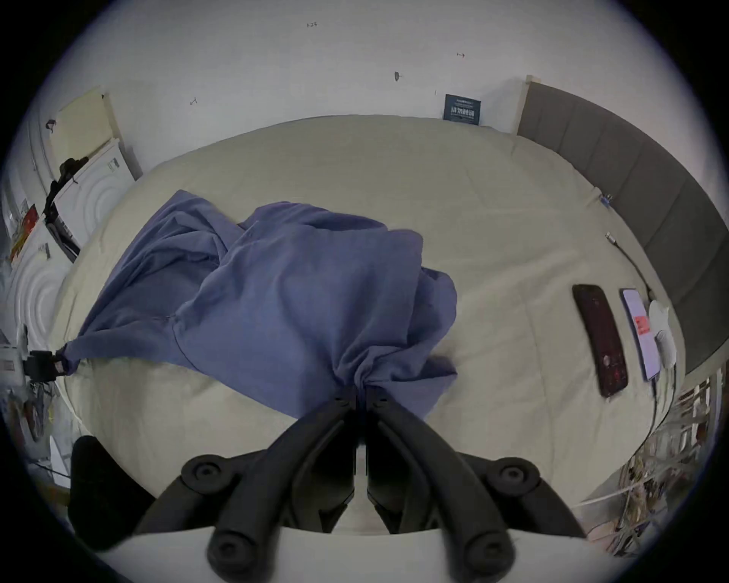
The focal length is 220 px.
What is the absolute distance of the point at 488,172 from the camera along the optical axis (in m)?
0.337

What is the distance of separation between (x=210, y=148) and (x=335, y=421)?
1.124 meters

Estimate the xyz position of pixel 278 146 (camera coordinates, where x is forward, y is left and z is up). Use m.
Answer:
(0.461, 0.230, 0.390)

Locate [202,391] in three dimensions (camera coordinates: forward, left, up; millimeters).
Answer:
(144, 145, -89)

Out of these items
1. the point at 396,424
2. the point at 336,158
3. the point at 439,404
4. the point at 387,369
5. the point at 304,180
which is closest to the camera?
the point at 396,424

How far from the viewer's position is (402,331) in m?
0.134

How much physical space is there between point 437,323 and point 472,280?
0.090 meters

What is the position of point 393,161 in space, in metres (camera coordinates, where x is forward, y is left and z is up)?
(0.351, -0.053, 0.241)

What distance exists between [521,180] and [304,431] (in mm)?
520

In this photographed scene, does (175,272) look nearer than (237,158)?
Yes

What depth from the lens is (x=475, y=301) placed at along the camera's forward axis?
19.0 centimetres

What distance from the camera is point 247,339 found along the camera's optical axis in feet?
0.469

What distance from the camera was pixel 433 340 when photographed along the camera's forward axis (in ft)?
0.455

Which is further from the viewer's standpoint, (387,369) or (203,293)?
(203,293)

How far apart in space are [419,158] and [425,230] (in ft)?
0.745

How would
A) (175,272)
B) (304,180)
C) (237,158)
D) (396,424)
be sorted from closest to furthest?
(396,424) → (175,272) → (304,180) → (237,158)

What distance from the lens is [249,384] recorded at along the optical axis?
134mm

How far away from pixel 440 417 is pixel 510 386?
0.069m

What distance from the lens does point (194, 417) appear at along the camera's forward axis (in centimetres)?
13.0

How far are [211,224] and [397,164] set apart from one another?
0.320 metres

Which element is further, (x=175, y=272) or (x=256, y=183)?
(x=256, y=183)

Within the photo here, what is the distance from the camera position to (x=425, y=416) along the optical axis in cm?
13.6

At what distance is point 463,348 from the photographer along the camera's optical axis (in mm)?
167
